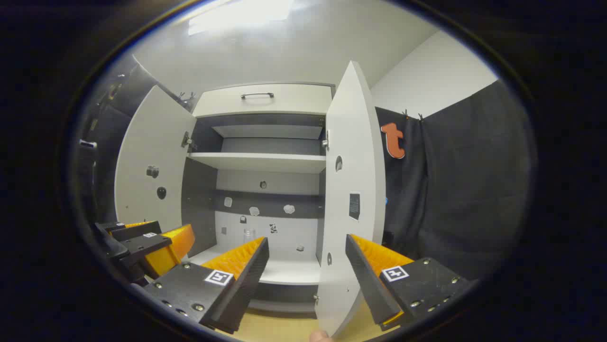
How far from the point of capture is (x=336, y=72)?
4.783 ft

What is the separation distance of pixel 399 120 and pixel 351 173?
985 millimetres

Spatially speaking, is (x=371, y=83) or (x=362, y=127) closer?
(x=362, y=127)

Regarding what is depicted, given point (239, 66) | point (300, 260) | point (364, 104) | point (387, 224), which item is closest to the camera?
point (364, 104)

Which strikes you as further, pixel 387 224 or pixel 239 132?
pixel 387 224

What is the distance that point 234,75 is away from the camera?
1.394 m

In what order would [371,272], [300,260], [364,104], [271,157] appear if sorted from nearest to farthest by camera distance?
[371,272], [364,104], [271,157], [300,260]

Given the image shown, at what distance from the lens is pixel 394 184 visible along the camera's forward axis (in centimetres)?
79.8

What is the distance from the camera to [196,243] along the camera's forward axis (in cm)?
42.0

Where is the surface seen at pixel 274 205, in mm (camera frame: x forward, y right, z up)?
(658, -134, -160)

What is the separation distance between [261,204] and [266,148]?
29.0 cm

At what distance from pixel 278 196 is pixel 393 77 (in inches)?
76.36

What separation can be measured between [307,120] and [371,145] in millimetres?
359

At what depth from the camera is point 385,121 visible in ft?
2.813

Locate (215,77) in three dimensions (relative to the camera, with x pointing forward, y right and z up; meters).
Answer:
(1.335, -1.153, 1.434)

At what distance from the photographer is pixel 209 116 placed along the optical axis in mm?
424

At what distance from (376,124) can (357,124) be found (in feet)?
0.136

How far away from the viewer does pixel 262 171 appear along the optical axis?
66.9cm

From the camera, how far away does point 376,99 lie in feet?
5.195

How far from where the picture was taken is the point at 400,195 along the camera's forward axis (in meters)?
0.792

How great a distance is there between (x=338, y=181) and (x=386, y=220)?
2.320 feet

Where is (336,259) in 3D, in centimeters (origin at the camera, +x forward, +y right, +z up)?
(25.8, 6.5, -19.3)

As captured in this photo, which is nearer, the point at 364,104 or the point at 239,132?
the point at 364,104
